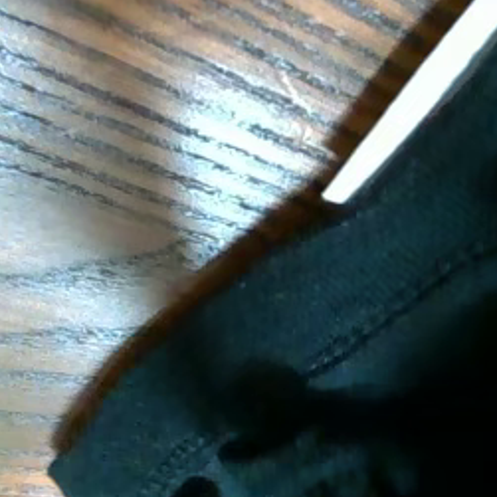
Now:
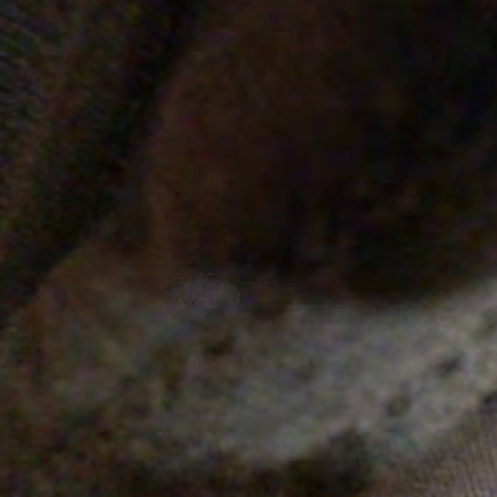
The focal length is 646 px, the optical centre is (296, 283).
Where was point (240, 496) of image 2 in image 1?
moved
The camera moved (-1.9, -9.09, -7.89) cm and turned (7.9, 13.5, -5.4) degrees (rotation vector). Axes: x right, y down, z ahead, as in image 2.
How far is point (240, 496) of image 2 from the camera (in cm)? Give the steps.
Same point in image 1: it moved, so can't triangulate
Depth ≈ 7.9 cm
